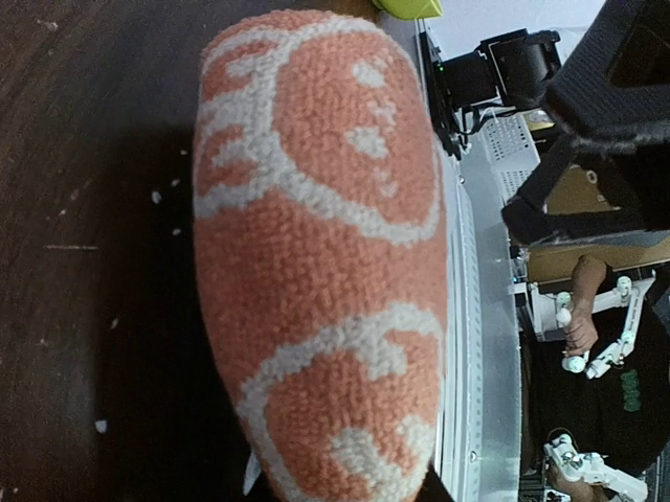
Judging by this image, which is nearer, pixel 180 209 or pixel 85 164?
pixel 85 164

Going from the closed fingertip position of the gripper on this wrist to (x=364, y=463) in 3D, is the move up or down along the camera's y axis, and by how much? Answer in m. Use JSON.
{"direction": "up", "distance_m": 0.022}

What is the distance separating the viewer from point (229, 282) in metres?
0.054

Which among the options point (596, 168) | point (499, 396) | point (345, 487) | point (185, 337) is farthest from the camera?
point (499, 396)

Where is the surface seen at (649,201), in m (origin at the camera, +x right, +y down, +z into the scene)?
(0.123, -0.024, 0.104)

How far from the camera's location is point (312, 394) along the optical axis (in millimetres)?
50

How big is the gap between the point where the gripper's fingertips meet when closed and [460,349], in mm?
205

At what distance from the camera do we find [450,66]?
1.159 ft

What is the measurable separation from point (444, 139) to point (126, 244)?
1.127 ft

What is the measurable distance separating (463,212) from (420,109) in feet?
1.011

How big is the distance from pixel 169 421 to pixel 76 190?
0.056 metres

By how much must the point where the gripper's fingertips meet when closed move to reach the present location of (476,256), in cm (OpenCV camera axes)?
(14.8, -5.8, 28.3)

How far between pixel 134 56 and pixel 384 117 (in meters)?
0.073

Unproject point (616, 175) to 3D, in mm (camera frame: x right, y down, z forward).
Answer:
(113, -36, 113)

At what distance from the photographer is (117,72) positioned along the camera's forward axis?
0.069 meters

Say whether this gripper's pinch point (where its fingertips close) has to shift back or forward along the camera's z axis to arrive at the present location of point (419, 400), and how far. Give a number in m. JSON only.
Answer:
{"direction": "back", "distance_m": 0.039}

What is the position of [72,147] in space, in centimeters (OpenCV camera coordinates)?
(-6.0, -2.5, 5.9)

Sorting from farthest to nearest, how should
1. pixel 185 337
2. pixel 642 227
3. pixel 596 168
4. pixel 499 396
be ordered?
pixel 499 396, pixel 596 168, pixel 642 227, pixel 185 337

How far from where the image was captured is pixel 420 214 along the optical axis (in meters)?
0.062

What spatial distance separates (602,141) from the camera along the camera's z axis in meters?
0.057

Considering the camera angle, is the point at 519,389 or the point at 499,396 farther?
the point at 519,389

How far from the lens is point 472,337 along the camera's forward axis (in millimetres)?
307

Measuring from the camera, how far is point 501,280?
0.551 m

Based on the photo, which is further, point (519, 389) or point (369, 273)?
point (519, 389)

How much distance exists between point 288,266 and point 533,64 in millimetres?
382

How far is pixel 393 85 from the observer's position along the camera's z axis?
2.40 inches
